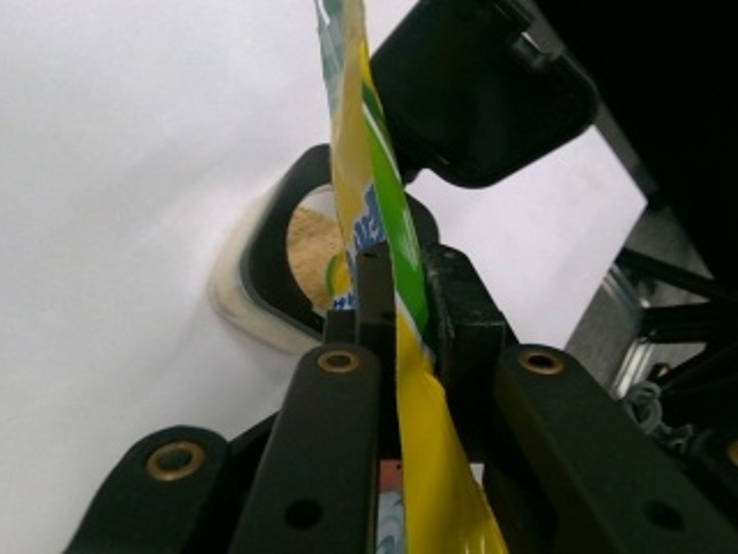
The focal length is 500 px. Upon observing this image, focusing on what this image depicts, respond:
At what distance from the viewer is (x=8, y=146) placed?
22.0 cm

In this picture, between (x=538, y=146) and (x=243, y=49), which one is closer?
(x=538, y=146)

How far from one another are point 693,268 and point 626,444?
165.7 cm

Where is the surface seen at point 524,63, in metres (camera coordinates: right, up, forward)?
(0.052, 0.071, 0.166)

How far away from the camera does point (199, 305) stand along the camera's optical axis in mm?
250

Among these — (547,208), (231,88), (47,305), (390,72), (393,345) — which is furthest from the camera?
(547,208)

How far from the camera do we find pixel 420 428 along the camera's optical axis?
73 mm

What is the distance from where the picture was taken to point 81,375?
22.1 centimetres

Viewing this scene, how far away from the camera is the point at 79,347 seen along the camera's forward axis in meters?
0.222

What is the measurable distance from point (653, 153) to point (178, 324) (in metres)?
1.359

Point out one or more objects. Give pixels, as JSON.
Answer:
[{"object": "thin bag", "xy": [377, 197]}]

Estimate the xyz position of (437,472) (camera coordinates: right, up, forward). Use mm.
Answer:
(9, -27, 69)

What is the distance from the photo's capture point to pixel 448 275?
9.9cm

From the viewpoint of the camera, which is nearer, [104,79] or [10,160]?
[10,160]

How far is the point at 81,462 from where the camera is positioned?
0.709 ft

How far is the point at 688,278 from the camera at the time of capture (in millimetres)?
1298

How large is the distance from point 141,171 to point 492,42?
176 millimetres

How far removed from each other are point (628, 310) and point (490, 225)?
4.185ft
